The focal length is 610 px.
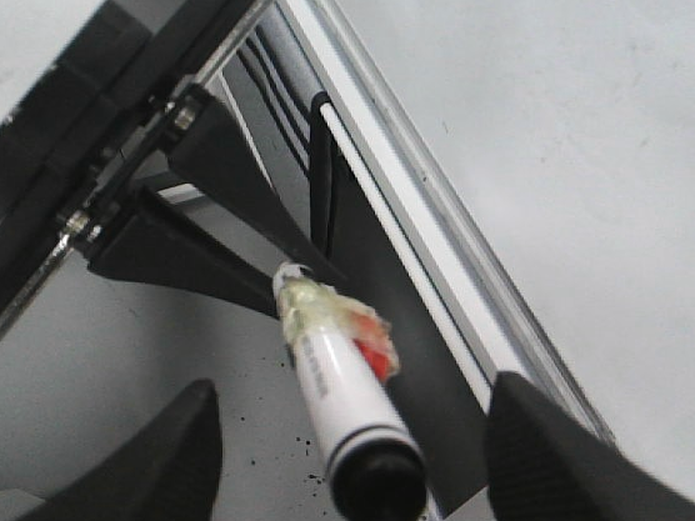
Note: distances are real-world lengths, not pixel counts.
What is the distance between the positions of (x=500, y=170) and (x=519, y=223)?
2.3 cm

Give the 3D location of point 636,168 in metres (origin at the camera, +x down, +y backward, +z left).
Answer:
(-0.027, -0.180, -0.086)

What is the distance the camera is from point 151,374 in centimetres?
110.4

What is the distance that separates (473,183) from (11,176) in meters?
0.187

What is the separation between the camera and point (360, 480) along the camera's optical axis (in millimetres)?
84

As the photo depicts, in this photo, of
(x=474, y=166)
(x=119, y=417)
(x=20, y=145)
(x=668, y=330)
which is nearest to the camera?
(x=20, y=145)

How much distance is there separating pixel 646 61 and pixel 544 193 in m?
0.070

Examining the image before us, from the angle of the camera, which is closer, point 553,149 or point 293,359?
point 293,359

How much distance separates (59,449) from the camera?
1013 mm

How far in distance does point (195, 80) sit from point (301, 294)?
0.219 ft

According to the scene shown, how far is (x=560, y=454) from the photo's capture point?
82 millimetres

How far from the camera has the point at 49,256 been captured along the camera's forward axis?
0.165 m

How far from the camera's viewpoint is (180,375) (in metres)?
1.106

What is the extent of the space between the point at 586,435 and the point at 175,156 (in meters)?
0.119

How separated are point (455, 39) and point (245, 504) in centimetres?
90.6

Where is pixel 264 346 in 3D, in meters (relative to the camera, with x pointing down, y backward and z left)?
(0.161, -1.146, 0.155)

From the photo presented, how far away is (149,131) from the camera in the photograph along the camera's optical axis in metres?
0.159

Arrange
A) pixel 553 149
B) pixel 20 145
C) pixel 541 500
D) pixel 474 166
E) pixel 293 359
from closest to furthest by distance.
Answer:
pixel 541 500 → pixel 293 359 → pixel 20 145 → pixel 553 149 → pixel 474 166

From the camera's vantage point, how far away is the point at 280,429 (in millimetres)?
1063

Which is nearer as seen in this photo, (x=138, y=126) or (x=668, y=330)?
(x=138, y=126)

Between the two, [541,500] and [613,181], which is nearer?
[541,500]

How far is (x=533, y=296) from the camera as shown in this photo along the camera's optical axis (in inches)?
10.17

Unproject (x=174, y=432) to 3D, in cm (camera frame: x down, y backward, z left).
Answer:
(2.5, -8.9, 2.5)
